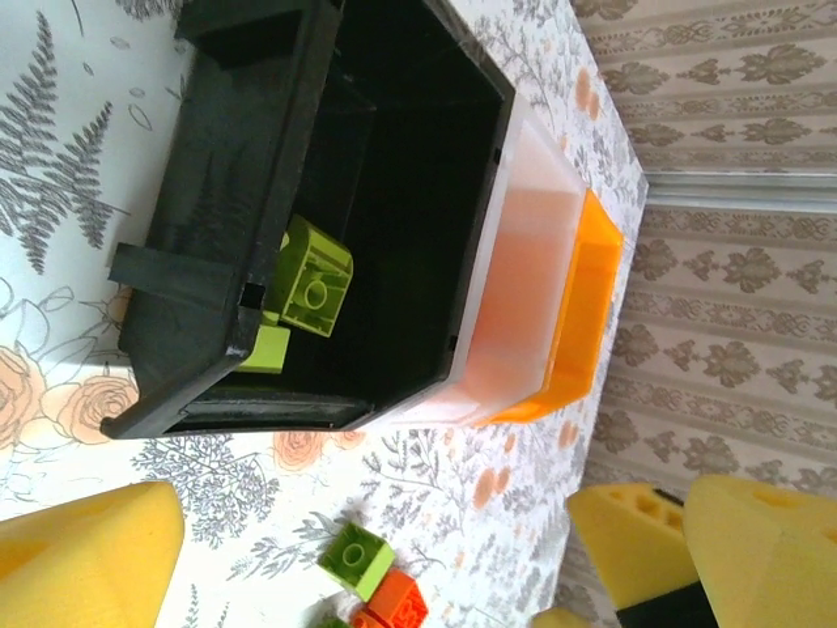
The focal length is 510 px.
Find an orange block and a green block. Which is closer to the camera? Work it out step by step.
Orange block: at (396, 602), depth: about 34.8 cm
Green block: at (358, 559), depth: about 31.0 cm
Comparison: 31.0 < 34.8
Answer: green block
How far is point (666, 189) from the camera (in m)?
0.802
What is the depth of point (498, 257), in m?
0.355
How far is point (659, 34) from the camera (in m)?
0.489
